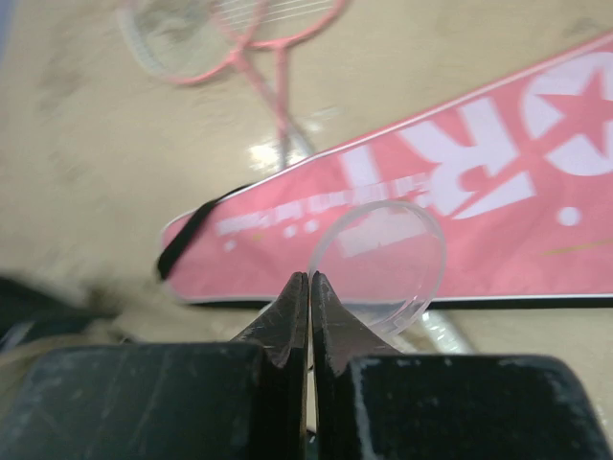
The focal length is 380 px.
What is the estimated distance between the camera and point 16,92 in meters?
0.570

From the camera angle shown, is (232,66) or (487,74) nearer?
(487,74)

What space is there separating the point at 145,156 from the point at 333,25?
28.2 centimetres

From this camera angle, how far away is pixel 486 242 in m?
0.319

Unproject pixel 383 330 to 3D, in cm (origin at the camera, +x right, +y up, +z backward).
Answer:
(3.0, -4.0, -16.0)

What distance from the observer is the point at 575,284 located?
303mm

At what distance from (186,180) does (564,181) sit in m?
0.395

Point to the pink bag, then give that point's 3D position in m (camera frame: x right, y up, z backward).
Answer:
[497, 162], at (0.157, 0.063, -0.321)

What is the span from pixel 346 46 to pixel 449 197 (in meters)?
0.205

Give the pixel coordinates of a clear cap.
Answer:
(383, 254)

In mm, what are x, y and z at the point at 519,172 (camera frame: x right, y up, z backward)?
(173, 54, -315)

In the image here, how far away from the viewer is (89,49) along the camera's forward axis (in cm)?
52.6

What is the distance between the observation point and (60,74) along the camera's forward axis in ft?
1.778

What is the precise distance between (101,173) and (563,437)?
1.895 ft

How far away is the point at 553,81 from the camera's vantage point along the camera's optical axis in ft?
1.030

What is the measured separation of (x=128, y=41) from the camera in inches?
19.75

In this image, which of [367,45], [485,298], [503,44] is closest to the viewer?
[485,298]

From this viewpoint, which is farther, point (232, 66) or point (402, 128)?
point (232, 66)

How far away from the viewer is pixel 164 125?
47.7cm
